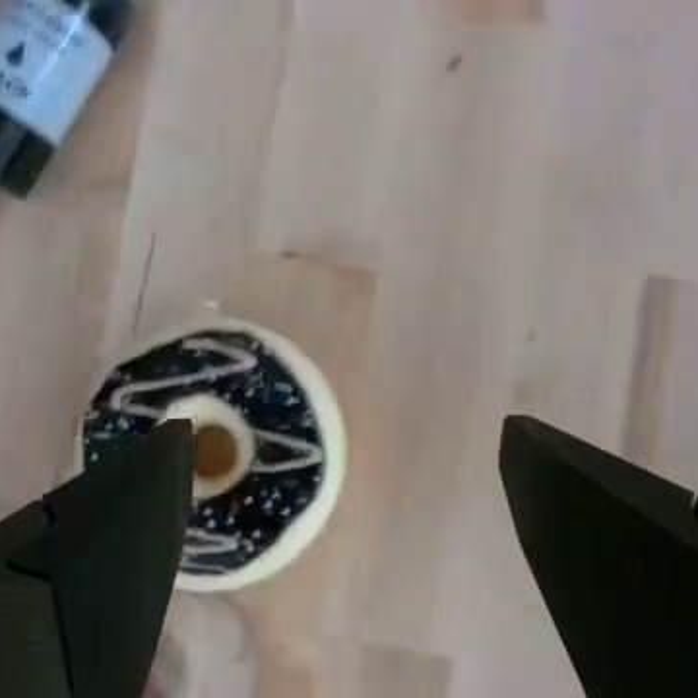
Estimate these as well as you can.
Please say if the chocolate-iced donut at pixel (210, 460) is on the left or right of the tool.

left

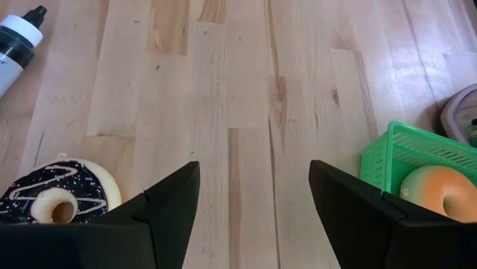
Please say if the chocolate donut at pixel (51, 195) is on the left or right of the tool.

left

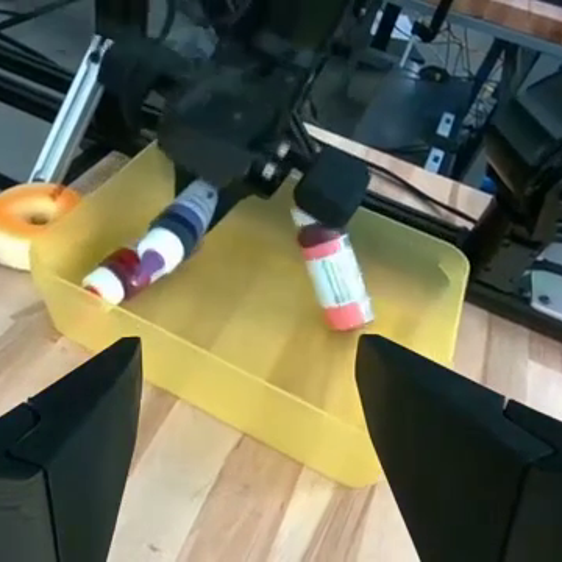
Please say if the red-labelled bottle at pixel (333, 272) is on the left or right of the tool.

right

